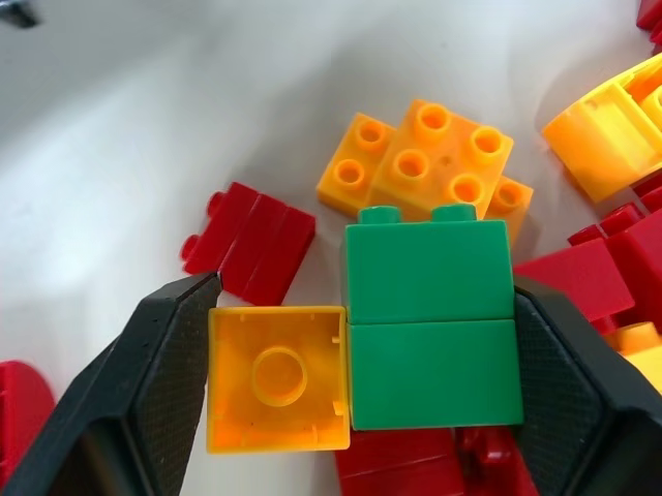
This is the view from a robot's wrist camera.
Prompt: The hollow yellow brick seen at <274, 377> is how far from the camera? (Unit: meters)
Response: 0.087

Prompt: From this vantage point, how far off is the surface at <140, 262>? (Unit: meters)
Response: 0.134

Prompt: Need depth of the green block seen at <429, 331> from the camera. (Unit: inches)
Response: 3.2

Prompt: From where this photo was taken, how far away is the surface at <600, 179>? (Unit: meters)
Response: 0.127

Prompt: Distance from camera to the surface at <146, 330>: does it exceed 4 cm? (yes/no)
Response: yes

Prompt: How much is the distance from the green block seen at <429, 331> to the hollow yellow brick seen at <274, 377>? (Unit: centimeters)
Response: 3.4

